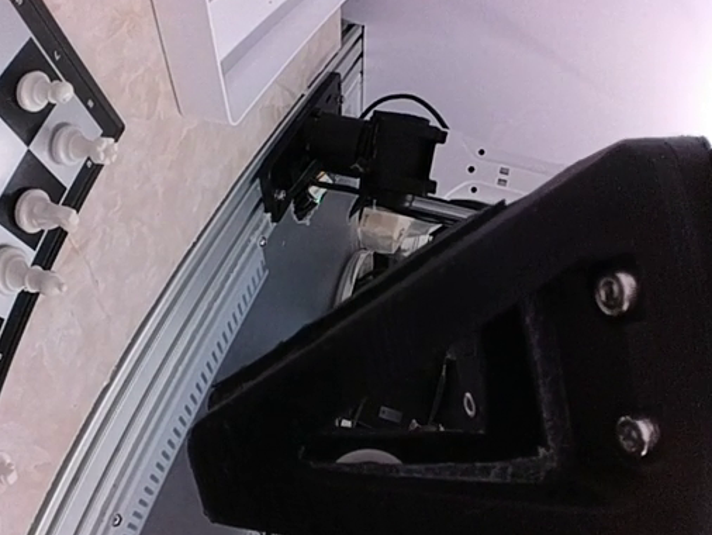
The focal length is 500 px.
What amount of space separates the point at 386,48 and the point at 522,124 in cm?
21.8

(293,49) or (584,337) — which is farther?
(293,49)

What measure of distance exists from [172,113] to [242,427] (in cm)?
27.1

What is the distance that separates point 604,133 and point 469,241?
68.1cm

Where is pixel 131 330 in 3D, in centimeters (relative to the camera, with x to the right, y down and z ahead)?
(-14.4, 3.9, 29.6)

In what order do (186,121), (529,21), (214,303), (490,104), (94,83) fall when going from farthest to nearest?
(490,104)
(529,21)
(214,303)
(186,121)
(94,83)

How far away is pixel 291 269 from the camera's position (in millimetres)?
583

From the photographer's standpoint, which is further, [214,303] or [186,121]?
[214,303]

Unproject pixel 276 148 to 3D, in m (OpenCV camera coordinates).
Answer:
(-0.073, -0.110, 0.449)

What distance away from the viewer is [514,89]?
24.62 inches

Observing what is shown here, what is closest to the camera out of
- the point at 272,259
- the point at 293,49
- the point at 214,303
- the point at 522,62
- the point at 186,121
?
the point at 186,121

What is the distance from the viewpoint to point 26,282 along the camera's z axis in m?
0.158

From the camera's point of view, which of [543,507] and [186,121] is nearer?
[543,507]

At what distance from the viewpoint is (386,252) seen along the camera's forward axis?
3.032 feet

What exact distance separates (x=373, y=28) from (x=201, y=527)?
64.3 centimetres

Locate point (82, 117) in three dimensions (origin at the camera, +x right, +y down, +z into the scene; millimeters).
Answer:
(-120, -67, 191)

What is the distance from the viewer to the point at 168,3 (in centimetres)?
22.9

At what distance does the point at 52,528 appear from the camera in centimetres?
23.2

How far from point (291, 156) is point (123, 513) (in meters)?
0.344

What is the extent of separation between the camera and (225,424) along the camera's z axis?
0.059m

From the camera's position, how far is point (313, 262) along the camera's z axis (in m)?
0.663

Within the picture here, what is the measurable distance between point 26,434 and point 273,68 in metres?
0.281

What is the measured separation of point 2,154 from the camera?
15.2 cm
